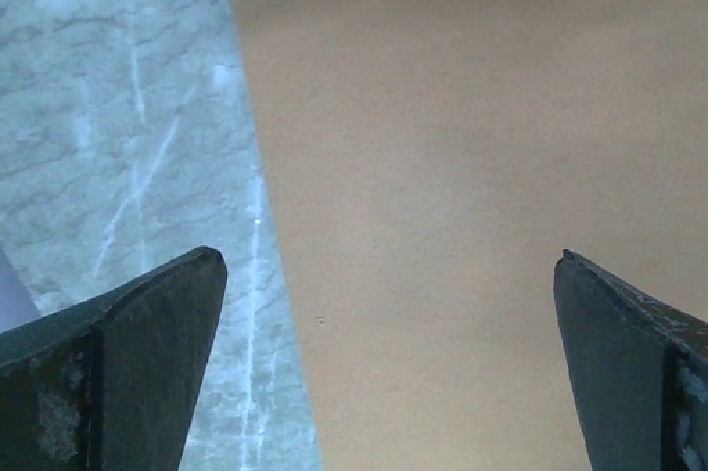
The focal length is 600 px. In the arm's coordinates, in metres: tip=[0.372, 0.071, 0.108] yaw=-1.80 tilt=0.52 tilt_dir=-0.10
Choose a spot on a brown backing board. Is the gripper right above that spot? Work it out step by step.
Brown backing board: at (638, 60)
Going straight down, the gripper lands at: (414, 144)
Gap right in the picture ≈ 0.082 m
Gap up in the picture ≈ 0.035 m
Picture right, in the arm's axes = (cos(yaw), sin(yaw)) = (cos(-1.80), sin(-1.80)) = (-0.227, -0.974)
Picture up, in the arm's axes = (-sin(yaw), cos(yaw)) = (0.974, -0.227)
Move = gap right · picture right + gap up · picture up = 0.082 · (-0.227, -0.974) + 0.035 · (0.974, -0.227) = (0.015, -0.088) m
New position = tip + move = (0.372, 0.071) + (0.015, -0.088) = (0.387, -0.017) m
Distance to move = √(0.015² + (-0.088)²) = 0.089 m
Lined up (within 0.02 m)? 0.089 ≥ 0.02, so no
